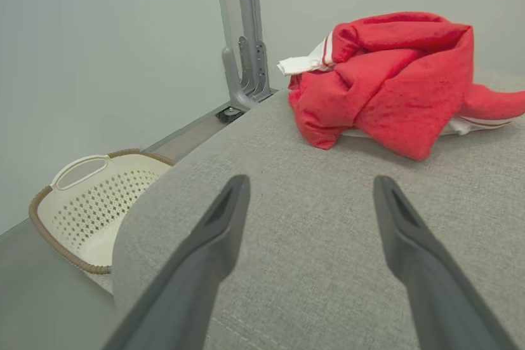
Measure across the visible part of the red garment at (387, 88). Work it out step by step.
Actual size ≈ 15.8 cm
Edge pixels: (299, 129), (473, 49)
Size in the image = √((473 - 299)² + (129 - 49)²) = 192 px
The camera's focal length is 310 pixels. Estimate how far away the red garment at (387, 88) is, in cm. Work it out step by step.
Distance = focal length × actual size / size in the image = 310 × 15.8 / 192 = 25.5 cm
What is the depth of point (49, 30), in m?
0.532
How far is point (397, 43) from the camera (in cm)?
29.2
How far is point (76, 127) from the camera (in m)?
0.630
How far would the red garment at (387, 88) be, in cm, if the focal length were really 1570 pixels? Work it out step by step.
Distance = focal length × actual size / size in the image = 1570 × 15.8 / 192 = 129.2 cm
